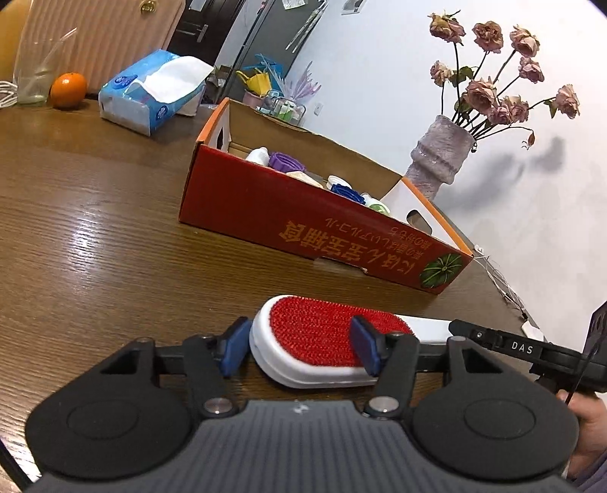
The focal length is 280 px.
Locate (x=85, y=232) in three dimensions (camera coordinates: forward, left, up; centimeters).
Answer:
(16.3, 15.8, 1.5)

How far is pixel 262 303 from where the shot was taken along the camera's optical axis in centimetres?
20.0

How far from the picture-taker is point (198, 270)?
0.640 feet

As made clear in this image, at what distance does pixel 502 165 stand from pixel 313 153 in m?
0.639

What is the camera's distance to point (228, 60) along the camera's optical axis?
362.6 cm

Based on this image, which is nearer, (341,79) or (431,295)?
(431,295)

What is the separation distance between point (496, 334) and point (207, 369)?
0.725 feet

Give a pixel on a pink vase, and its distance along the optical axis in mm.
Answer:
[440,159], 620 mm

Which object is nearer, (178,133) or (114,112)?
(114,112)

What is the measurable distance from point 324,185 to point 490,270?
506 millimetres

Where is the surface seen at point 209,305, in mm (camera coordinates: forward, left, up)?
(176, 61, -34)

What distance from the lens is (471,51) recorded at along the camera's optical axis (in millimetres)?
750

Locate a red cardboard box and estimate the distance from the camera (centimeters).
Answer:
(304, 223), 23.9 centimeters

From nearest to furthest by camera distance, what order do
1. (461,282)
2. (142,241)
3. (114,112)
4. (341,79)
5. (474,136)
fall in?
(142,241)
(114,112)
(461,282)
(474,136)
(341,79)

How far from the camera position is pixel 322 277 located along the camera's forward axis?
257 mm

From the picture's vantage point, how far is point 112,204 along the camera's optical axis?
0.647ft

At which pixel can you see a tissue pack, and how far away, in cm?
(152, 94), 26.2 cm

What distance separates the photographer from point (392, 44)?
1.209 metres

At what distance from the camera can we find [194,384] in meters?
0.068

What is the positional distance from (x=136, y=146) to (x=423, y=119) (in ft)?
3.571
